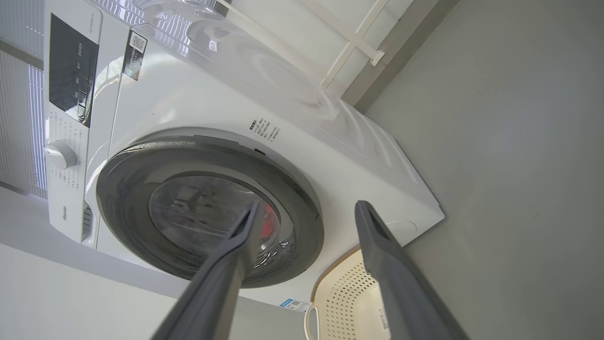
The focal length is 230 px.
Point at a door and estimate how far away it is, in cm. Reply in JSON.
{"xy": [127, 189], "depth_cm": 44.2}
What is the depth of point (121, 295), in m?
1.567
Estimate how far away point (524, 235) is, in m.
0.411
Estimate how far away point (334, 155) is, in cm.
43.0
